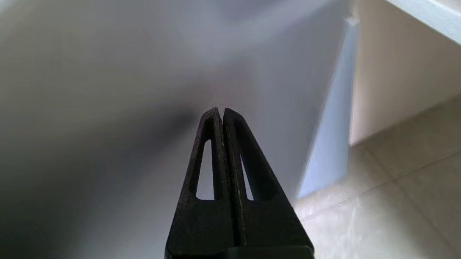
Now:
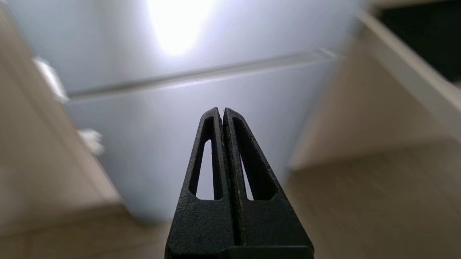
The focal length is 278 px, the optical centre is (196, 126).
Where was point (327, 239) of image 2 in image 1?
[416, 216]
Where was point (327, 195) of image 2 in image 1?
[403, 165]
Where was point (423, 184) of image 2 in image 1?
out of view
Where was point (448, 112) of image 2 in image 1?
out of view
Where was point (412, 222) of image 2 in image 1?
out of view
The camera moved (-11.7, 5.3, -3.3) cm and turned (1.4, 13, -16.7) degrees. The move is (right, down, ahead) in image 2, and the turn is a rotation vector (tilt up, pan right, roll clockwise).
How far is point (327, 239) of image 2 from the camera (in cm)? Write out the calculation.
In image 1: (416, 216)
Lens distortion: small
Corrected for the turn = (416, 216) rotated by (-1.4, -13, 16.7) degrees = (300, 256)
Parallax in x = 300 - 327 = -27 px
Pixels from centre = 300 - 196 = 104 px
Depth = (focal length * move right - pixels from centre * move ahead) / parallax = (278 * (-11.7) - 104 * (-3.3)) / (-27) = (-3252.6 - (-343.2)) / (-27) = -2909.4 / (-27) = 107.8 cm
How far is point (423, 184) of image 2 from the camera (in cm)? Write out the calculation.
In image 1: out of view, so can't triangulate
Depth: about 120.8 cm
